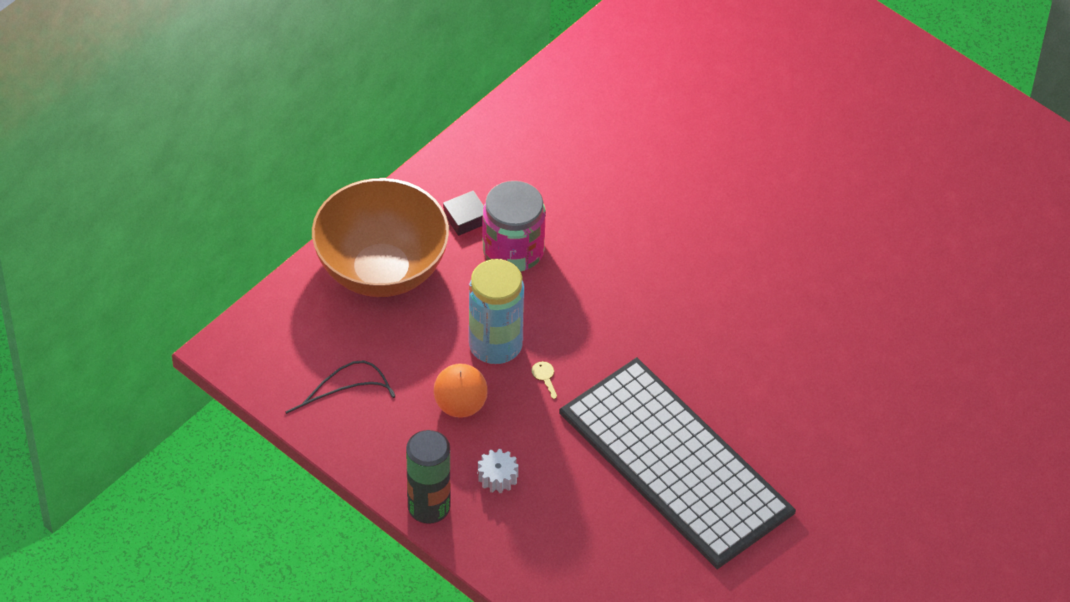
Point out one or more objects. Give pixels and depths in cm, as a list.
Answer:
- jar (514, 224): 394.2 cm
- keyboard (677, 462): 382.3 cm

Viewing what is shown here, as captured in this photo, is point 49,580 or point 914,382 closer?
point 914,382

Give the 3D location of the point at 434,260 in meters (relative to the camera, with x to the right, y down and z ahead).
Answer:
(-0.131, -0.053, 3.991)

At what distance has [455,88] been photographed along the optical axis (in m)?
4.852

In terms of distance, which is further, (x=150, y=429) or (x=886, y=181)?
(x=150, y=429)

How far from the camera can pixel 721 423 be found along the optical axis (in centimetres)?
388.1

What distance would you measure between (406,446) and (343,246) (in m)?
0.427

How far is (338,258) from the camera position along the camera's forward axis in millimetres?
4010

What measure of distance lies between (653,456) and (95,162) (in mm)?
901

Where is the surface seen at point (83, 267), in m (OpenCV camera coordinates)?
(-0.632, -0.047, 4.286)

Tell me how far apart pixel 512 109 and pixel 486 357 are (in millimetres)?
435

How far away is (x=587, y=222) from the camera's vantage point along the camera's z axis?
407.5cm

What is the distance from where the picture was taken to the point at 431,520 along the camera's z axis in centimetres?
377.0

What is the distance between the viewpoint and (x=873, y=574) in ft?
12.297

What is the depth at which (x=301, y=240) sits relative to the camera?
4.738m

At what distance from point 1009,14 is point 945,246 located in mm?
1375

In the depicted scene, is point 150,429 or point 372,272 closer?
point 372,272

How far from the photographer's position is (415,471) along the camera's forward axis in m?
3.693
